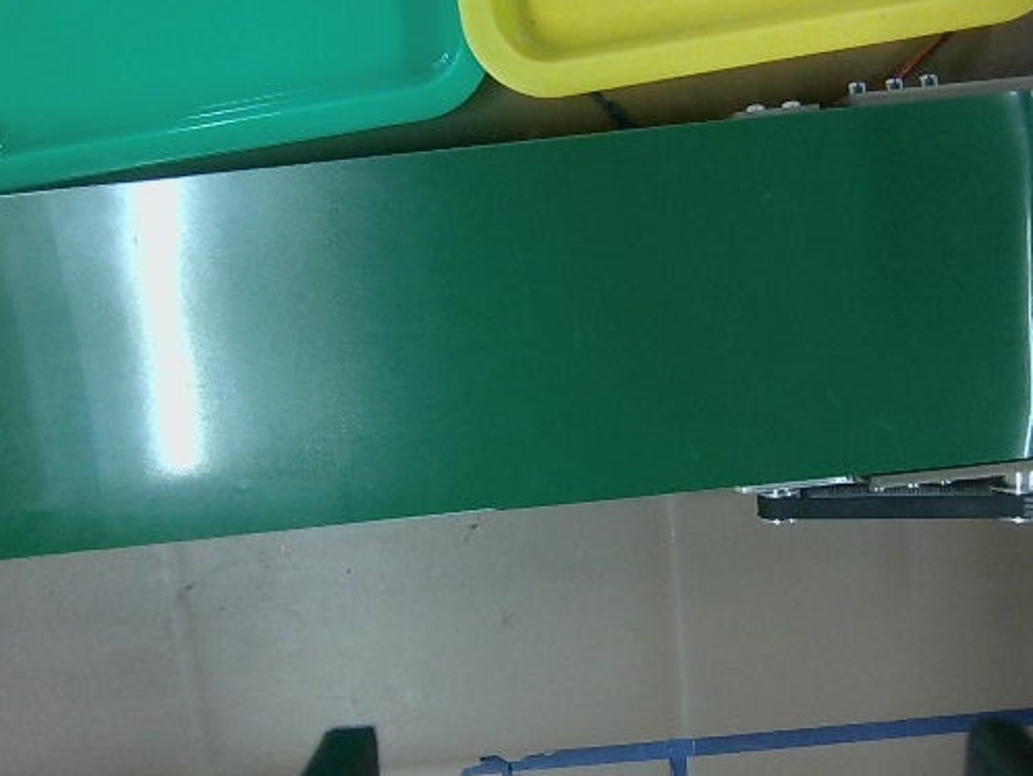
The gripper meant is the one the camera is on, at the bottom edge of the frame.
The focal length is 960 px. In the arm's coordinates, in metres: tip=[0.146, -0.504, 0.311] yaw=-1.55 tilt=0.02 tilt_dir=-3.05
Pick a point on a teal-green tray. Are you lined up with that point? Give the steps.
Teal-green tray: at (115, 34)
Going straight down, the gripper lands at: (625, 470)
Offset right in the picture ≈ -0.226 m
Offset up in the picture ≈ 0.192 m
Picture right, in the arm's axes = (cos(yaw), sin(yaw)) = (cos(-1.55), sin(-1.55)) = (0.021, -1.000)
Picture up, in the arm's axes = (-sin(yaw), cos(yaw)) = (1.000, 0.021)
Move = offset right · picture right + offset up · picture up = -0.226 · (0.021, -1.000) + 0.192 · (1.000, 0.021) = (0.187, 0.230) m
Target = tip + move = (0.146, -0.504) + (0.187, 0.230) = (0.333, -0.274) m
Distance to move = √(0.187² + 0.230²) = 0.296 m
Lined up (within 0.02 m)? 0.296 ≥ 0.02, so no
